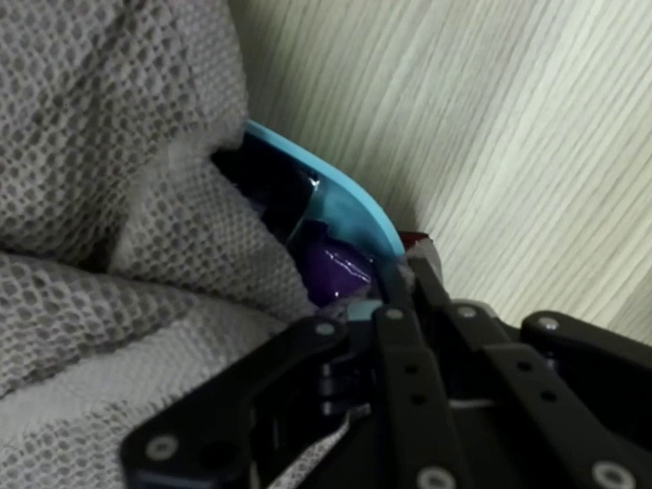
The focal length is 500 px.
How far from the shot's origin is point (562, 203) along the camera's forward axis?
0.203m

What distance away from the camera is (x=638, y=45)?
0.178 meters

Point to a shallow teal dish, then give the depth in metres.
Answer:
(359, 203), 0.169 metres

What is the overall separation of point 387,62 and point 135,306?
4.66 inches

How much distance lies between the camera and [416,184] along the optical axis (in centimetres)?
19.6

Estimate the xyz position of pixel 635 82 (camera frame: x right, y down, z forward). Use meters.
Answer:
(0.113, -0.059, 0.184)

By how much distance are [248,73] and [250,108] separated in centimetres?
1.2

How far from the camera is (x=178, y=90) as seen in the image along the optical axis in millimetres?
148

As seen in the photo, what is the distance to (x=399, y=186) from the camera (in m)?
0.196

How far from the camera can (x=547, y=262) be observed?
215 millimetres

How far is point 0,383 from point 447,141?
0.171 m

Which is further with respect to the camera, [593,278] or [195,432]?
[593,278]

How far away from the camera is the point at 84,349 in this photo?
150 millimetres

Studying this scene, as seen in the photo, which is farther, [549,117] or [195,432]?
[549,117]

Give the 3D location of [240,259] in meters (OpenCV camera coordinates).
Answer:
(-0.028, 0.005, 0.163)

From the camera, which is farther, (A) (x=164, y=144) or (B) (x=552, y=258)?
(B) (x=552, y=258)

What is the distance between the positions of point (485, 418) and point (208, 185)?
10.5 centimetres

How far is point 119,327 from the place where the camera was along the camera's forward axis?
0.150 meters
